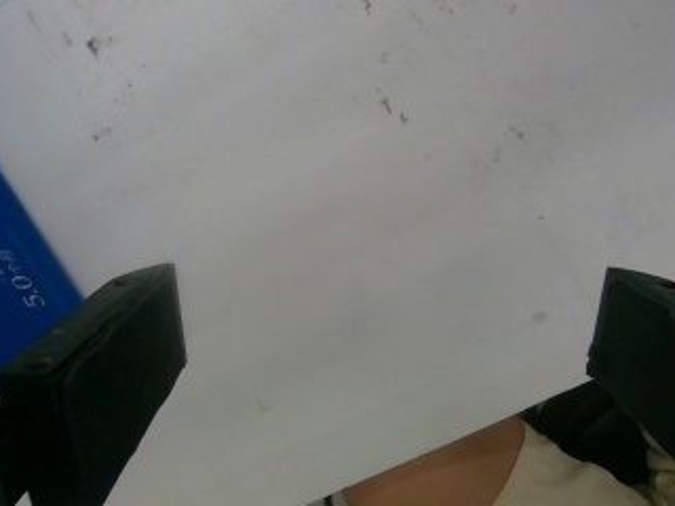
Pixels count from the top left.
**Question:** Estimate the distance that separates the spot at (x=334, y=83) and the spot at (x=68, y=401). Measure in meters. Reply in plain English.
**Answer:** Somewhere around 0.183 m.

**Question:** Determine whether the spot at (x=68, y=401) or the spot at (x=422, y=119) is closer to the camera. Reply in plain English.
**Answer:** The spot at (x=68, y=401), I think.

**Question:** In this photo, does the spot at (x=380, y=285) lie less than 0.09 m from the point the shot was taken from?
**Answer:** Nope

**Question:** What distance separates the spot at (x=334, y=315) from the spot at (x=422, y=119)? Measure in meters. Reply in plain English.
**Answer:** Close to 0.103 m.

**Question:** The spot at (x=380, y=89) — depth? Measure in meters. Reply in plain English.
**Answer:** Roughly 0.210 m from the viewpoint.

**Question:** Find the depth of the spot at (x=334, y=315). Measure in meters. Reply in plain English.
**Answer:** About 0.230 m.

